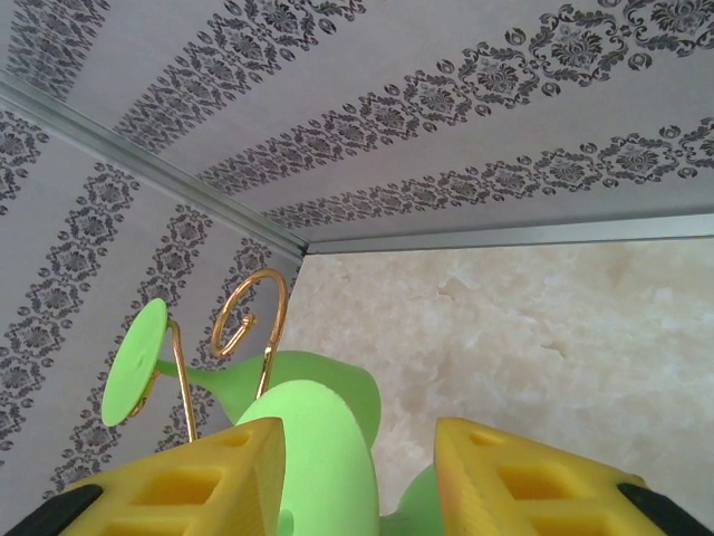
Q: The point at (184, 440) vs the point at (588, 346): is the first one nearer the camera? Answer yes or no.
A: no
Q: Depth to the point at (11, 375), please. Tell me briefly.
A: It's roughly 61.2 centimeters from the lens.
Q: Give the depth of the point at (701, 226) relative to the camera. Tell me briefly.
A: About 39.0 centimeters from the camera.
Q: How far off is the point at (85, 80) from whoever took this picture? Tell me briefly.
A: The camera is 54.3 centimeters from the point at (85, 80).
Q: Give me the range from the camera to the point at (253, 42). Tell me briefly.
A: Estimated at 38.8 centimeters.
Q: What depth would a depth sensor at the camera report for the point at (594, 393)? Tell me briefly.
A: 38.9 centimeters.
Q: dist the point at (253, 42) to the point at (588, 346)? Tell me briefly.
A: 41.3 centimeters or so.
